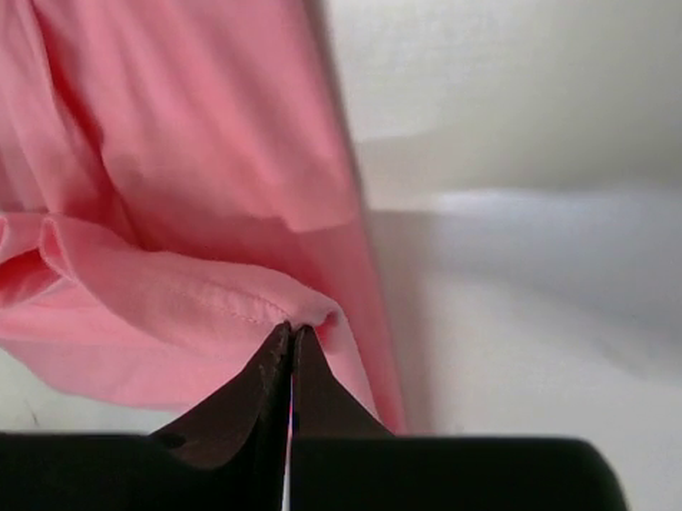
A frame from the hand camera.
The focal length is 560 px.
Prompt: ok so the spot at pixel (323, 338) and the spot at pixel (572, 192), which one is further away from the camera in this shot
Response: the spot at pixel (323, 338)

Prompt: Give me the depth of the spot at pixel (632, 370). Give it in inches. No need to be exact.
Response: approximately 6in

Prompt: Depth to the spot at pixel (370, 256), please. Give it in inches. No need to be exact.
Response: approximately 7in

